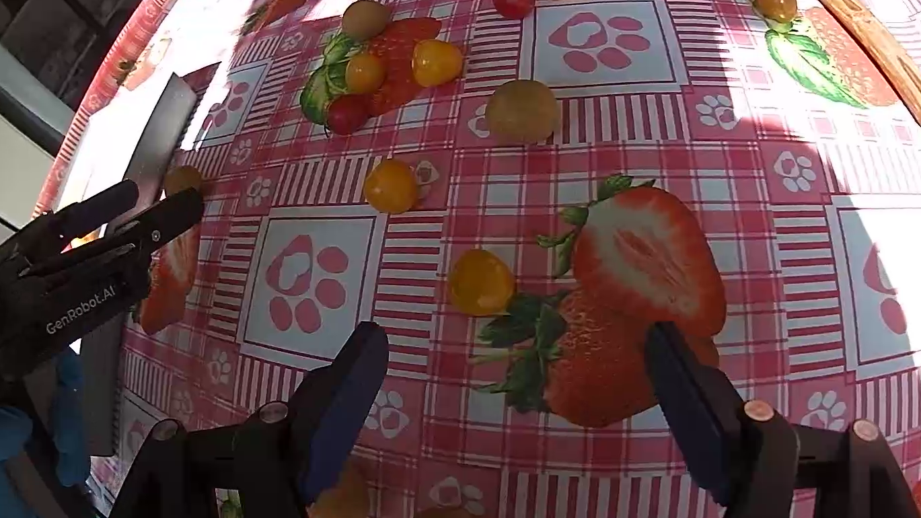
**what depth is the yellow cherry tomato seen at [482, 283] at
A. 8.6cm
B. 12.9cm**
B.

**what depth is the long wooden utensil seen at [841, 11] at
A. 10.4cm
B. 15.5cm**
B.

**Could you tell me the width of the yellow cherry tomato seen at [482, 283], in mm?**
21mm

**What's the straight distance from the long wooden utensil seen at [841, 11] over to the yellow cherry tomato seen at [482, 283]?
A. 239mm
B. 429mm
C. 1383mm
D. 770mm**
A.

